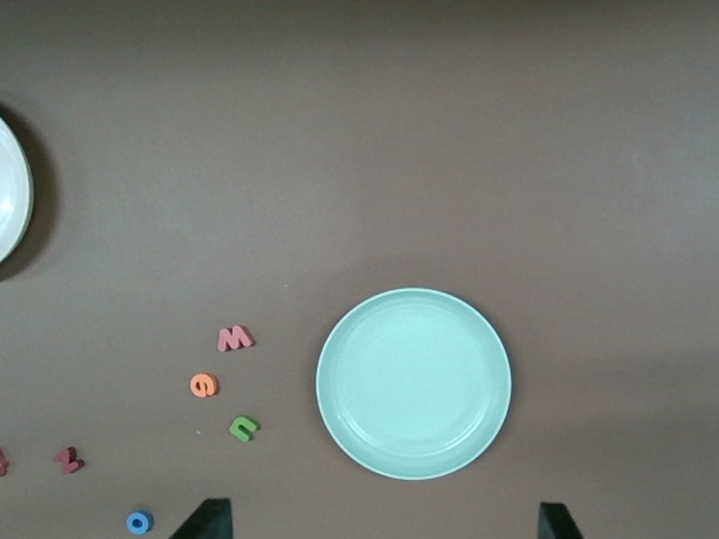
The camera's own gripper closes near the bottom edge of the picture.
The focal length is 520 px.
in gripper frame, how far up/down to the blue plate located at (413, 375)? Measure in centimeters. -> You'd move 3.8 cm down.
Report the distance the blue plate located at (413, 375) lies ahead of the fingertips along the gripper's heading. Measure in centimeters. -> About 38.3 cm, forward only.
